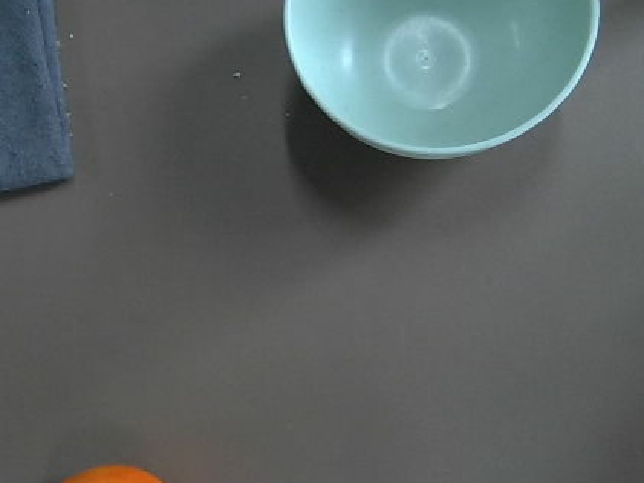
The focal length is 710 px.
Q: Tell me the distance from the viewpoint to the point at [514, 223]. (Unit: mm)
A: 351 mm
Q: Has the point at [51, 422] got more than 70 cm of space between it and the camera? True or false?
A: false
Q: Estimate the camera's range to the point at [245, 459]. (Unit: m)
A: 0.341 m
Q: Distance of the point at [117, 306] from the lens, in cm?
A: 35.8 cm
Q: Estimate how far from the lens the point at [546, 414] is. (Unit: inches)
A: 13.2 in
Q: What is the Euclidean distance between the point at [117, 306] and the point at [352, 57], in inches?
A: 6.9 in
